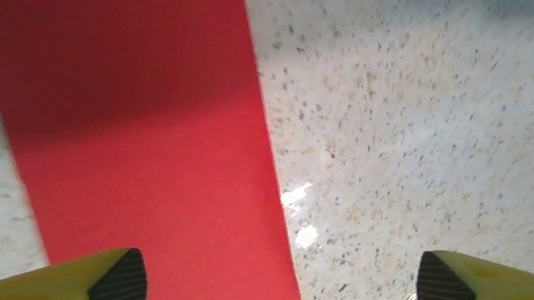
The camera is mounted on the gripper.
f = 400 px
Along the hand's own axes, what displacement gets it to the paper seen at (x=130, y=101)? Reply in plain English. Reaching the paper seen at (x=130, y=101) means the fingers travel 0.059 metres to the left, 0.009 metres up and 0.074 metres forward.
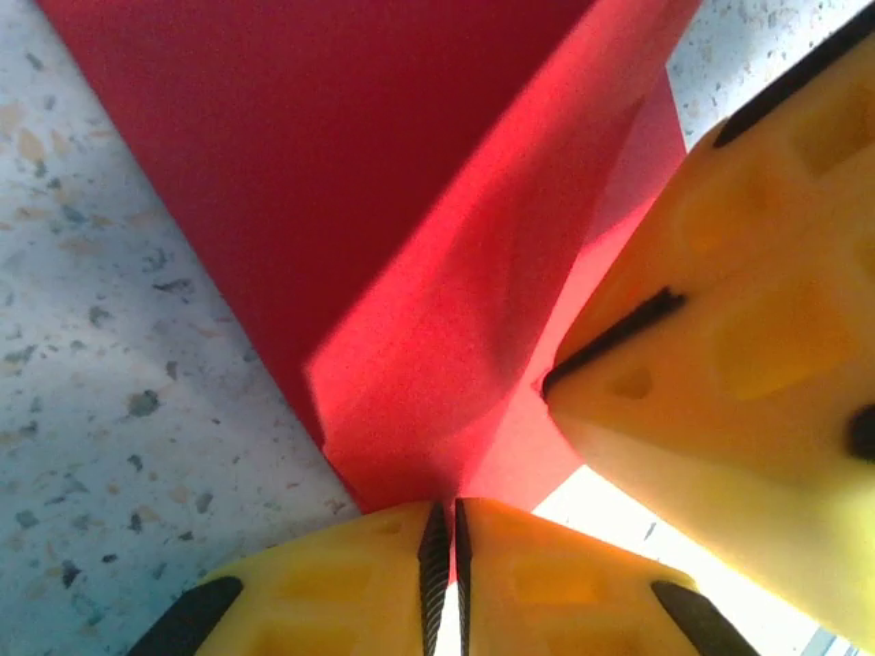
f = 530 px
Along the hand's own axes, what displacement gets it to the paper seen at (x=341, y=178)? Reply in plain English. Reaching the paper seen at (x=341, y=178) means the fingers travel 0.015 metres to the left, 0.057 metres up and 0.009 metres forward.
